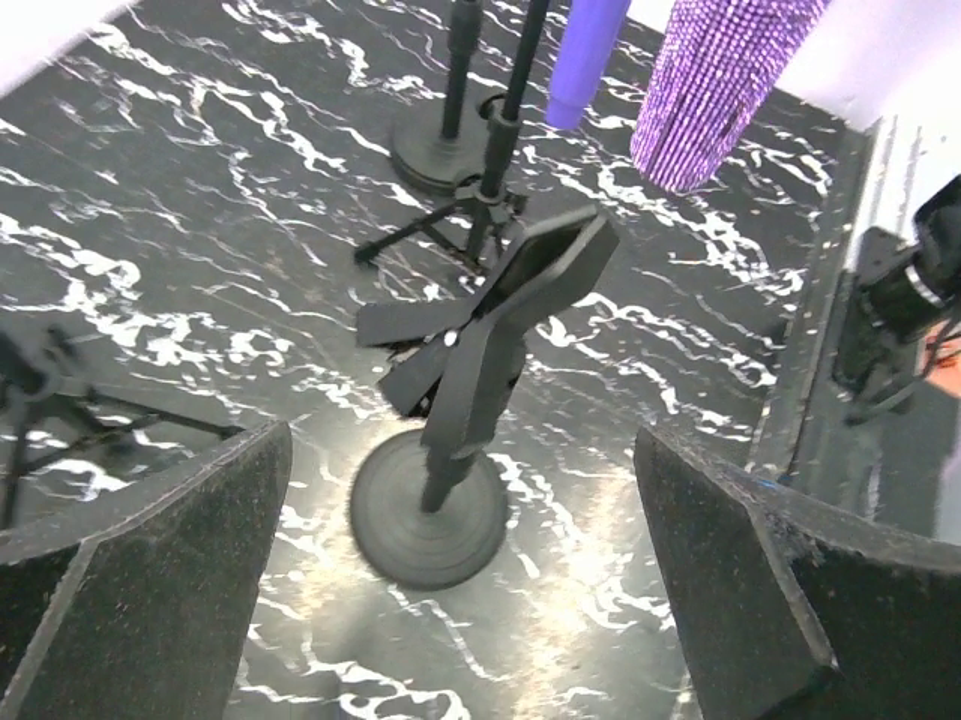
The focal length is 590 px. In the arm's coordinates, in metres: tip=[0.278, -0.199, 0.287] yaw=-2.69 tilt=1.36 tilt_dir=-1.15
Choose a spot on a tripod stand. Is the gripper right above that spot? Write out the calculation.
Tripod stand: at (41, 390)
Where the gripper would land: (457, 450)
Gap right in the picture ≈ -0.206 m
Gap up in the picture ≈ 0.078 m
Picture right, in the arm's axes = (cos(yaw), sin(yaw)) = (cos(-2.69), sin(-2.69)) = (-0.900, -0.436)
Picture up, in the arm's axes = (-sin(yaw), cos(yaw)) = (0.436, -0.900)
Move = gap right × picture right + gap up × picture up = -0.206 × (-0.900, -0.436) + 0.078 × (0.436, -0.900) = (0.219, 0.020) m
Target = tip + move = (0.278, -0.199) + (0.219, 0.020) = (0.497, -0.179) m
Distance to move = √(0.219² + 0.020²) = 0.220 m
Lined up (within 0.02 m)? 0.220 ≥ 0.02, so no
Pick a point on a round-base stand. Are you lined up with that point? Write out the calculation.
Round-base stand: at (422, 551)
Where the gripper would land: (457, 450)
Gap right in the picture ≈ 0.004 m
Gap up in the picture ≈ 0.019 m (measured in the arm's xy plane; from this camera angle, the point appears below the landing spot)
Picture right, in the arm's axes = (cos(yaw), sin(yaw)) = (cos(-2.69), sin(-2.69)) = (-0.900, -0.436)
Picture up, in the arm's axes = (-sin(yaw), cos(yaw)) = (0.436, -0.900)
Move = gap right × picture right + gap up × picture up = 0.004 × (-0.900, -0.436) + 0.019 × (0.436, -0.900) = (0.005, -0.019) m
Target = tip + move = (0.278, -0.199) + (0.005, -0.019) = (0.283, -0.218) m
Distance to move = √(0.005² + (-0.019)²) = 0.01965 m
Lined up (within 0.02 m)? 0.01965 < 0.02, so yes
